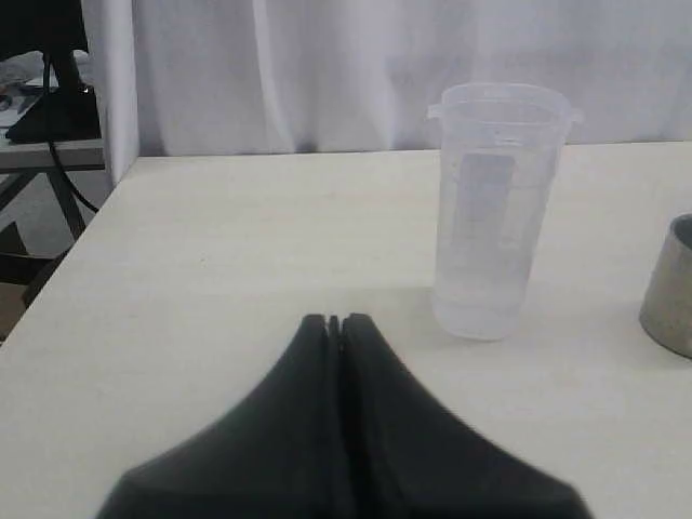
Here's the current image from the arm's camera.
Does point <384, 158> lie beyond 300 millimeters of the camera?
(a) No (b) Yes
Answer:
(b)
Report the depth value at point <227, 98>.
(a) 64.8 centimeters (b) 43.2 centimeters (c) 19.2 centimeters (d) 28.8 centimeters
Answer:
(a)
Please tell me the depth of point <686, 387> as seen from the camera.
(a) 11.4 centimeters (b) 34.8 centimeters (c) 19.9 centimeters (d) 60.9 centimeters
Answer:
(b)
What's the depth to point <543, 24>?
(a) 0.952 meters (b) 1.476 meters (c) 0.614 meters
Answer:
(c)
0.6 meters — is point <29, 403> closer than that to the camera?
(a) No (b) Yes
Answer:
(b)
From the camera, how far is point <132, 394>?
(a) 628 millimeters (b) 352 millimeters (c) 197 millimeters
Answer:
(b)
